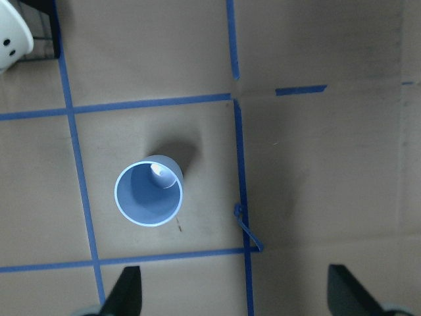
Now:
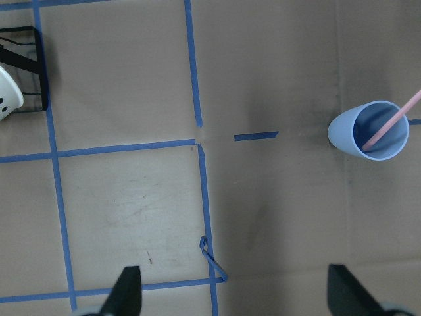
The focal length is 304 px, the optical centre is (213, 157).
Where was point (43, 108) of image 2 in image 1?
[55, 56]
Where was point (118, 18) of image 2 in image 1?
out of view
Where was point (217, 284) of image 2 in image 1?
[252, 254]
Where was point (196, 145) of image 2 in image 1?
[232, 100]
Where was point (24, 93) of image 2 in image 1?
[33, 36]
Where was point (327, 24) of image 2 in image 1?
out of view
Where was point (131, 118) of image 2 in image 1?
[158, 68]
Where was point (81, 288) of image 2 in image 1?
[105, 256]
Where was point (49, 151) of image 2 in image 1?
[64, 106]
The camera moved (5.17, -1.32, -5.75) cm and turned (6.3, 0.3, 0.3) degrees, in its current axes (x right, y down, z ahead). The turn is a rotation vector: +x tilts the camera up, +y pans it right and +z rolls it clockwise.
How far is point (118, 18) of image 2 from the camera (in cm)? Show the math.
Match in image 1: out of view, so can't triangulate
Depth by eye ≈ 48.0 cm
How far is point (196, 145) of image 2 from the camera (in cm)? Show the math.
Match in image 1: (232, 100)
Lens distortion: small
With the camera's turn undone = (232, 100) rotated by (-6.3, -0.3, -0.3) degrees = (230, 134)
Disparity in x = 230 - 196 = 34 px
Pixels from centre = 230 - 213 = 17 px
Depth = (focal length × move right - pixels from centre × move ahead) / disparity = (304 × 5.17 - 17 × (-5.75)) / 34 = (1571.68 - (-97.75)) / 34 = 1669.43 / 34 = 49.1 cm
